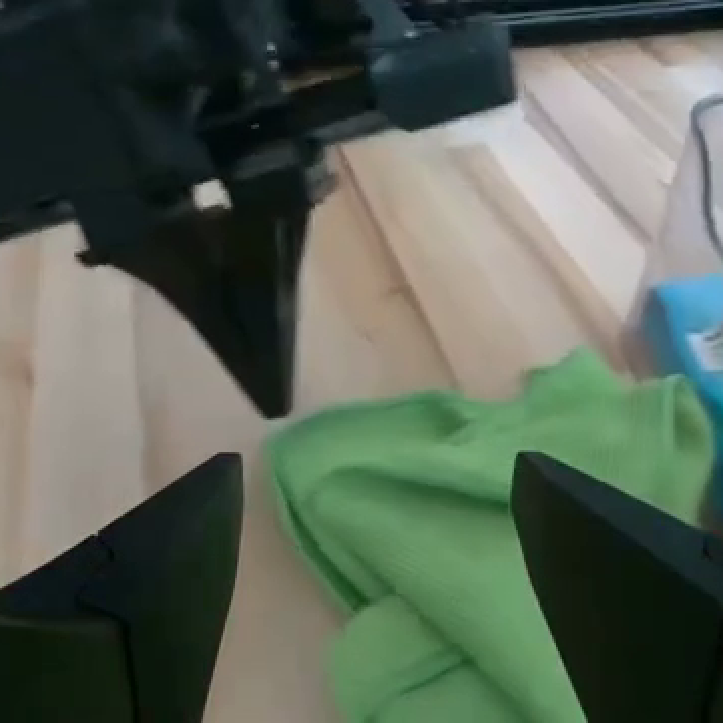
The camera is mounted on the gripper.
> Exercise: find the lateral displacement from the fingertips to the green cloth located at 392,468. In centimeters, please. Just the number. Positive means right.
+1.2
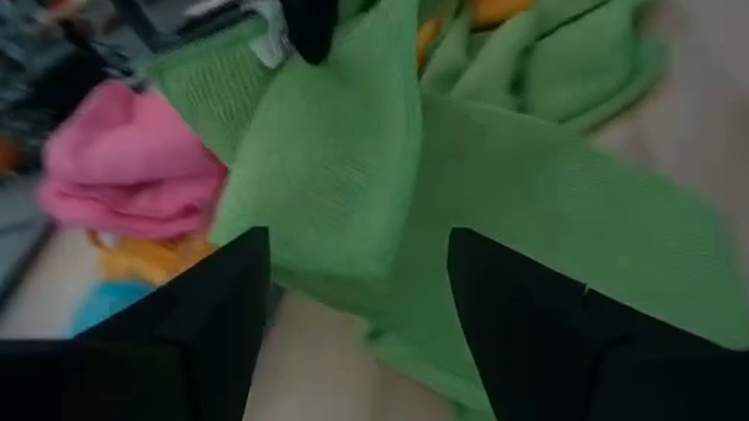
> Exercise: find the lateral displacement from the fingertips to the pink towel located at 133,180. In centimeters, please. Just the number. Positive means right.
-12.3
